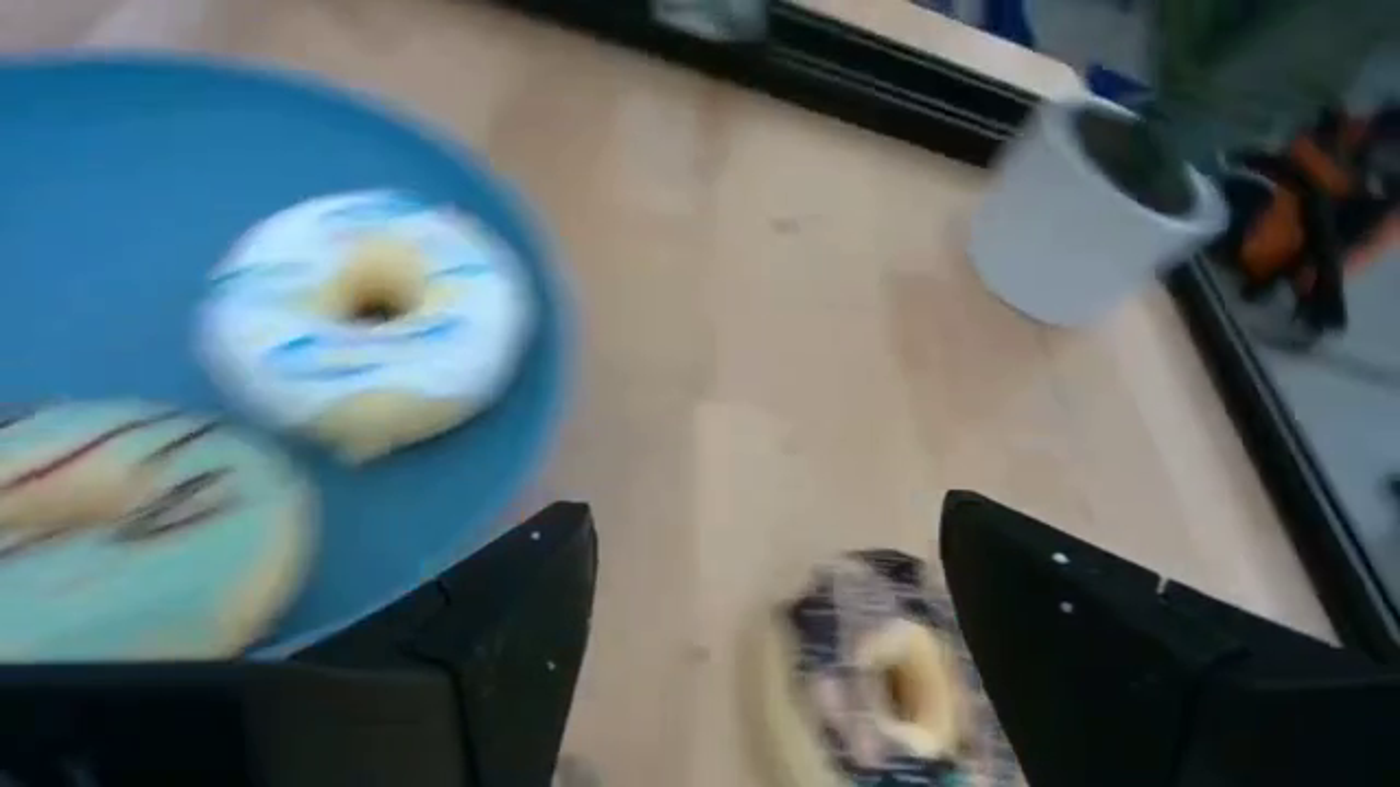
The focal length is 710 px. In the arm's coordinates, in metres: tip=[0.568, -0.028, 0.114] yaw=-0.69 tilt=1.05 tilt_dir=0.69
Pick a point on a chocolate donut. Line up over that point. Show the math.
Chocolate donut: at (878, 676)
Where the gripper would land: (619, 688)
Gap right in the image ≈ 0.060 m
Gap up in the image ≈ 0.001 m
Image right, in the arm's axes = (cos(yaw), sin(yaw)) = (cos(-0.69), sin(-0.69)) = (0.771, -0.637)
Image up, in the arm's axes = (-sin(yaw), cos(yaw)) = (0.637, 0.771)
Move = gap right · image right + gap up · image up = 0.060 · (0.771, -0.637) + 0.001 · (0.637, 0.771) = (0.047, -0.037) m
Target = tip + move = (0.568, -0.028) + (0.047, -0.037) = (0.615, -0.065) m
Length of the move = √(0.047² + (-0.037)²) = 0.060 m
Lined up to begin with (within 0.02 m)? 0.060 ≥ 0.02, so no
